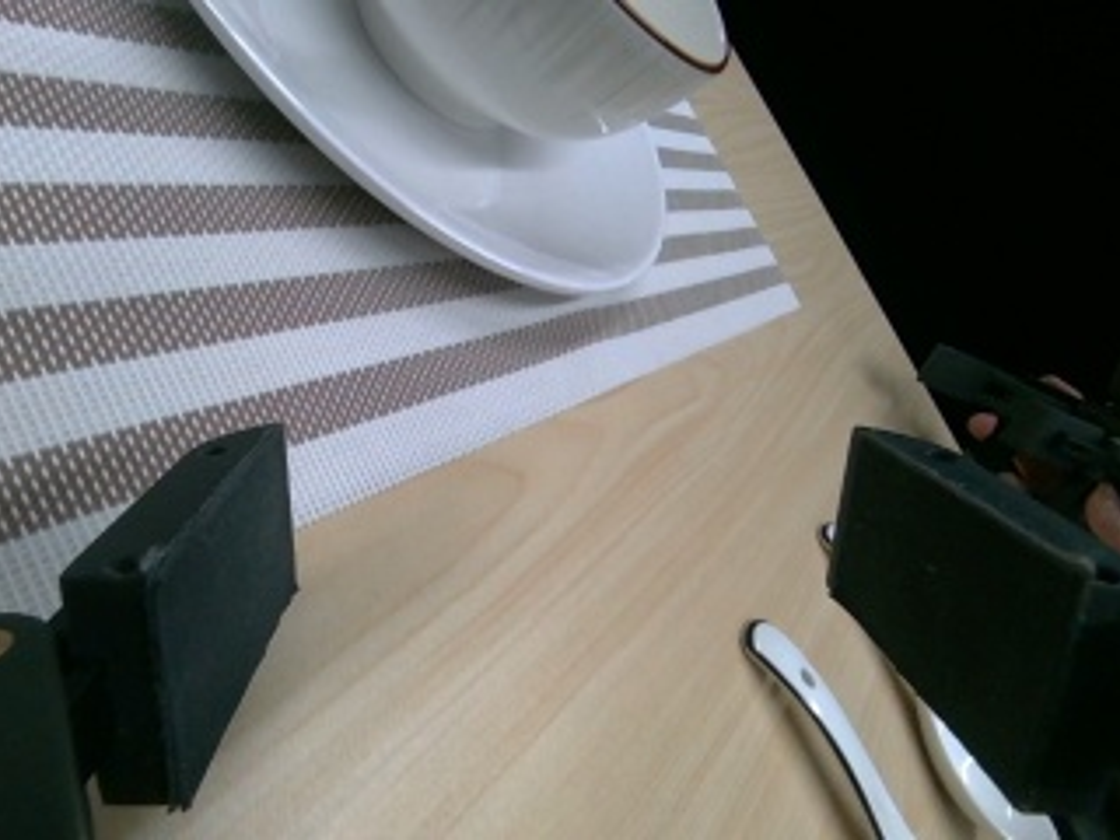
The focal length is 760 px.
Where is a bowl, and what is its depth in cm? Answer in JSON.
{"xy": [551, 68], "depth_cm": 17.3}
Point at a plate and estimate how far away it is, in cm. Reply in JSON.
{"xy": [544, 208], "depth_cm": 23.1}
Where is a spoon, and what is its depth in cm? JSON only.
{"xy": [768, 642], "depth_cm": 22.3}
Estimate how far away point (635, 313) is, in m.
0.26
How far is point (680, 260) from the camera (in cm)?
31.3
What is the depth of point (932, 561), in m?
0.08
